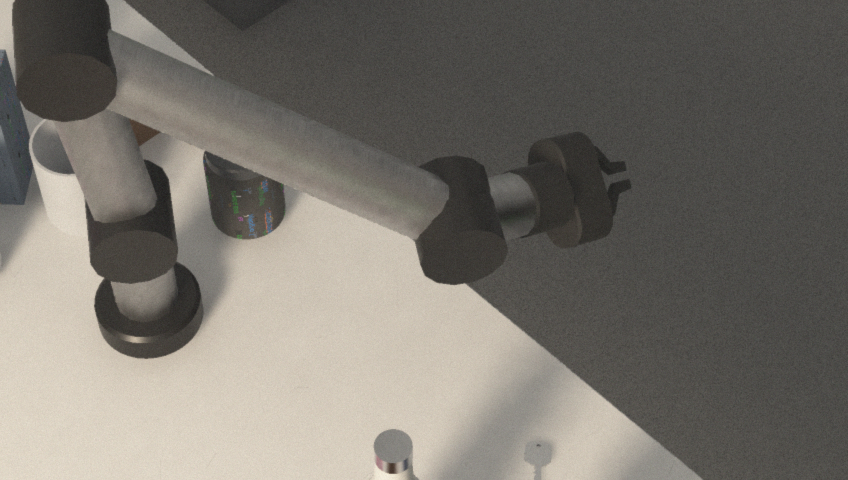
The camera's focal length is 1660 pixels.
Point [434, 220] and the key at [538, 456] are 0.26 metres apart.
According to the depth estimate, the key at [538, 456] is 1.53 metres from the camera.
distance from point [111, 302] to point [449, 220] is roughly 0.37 metres
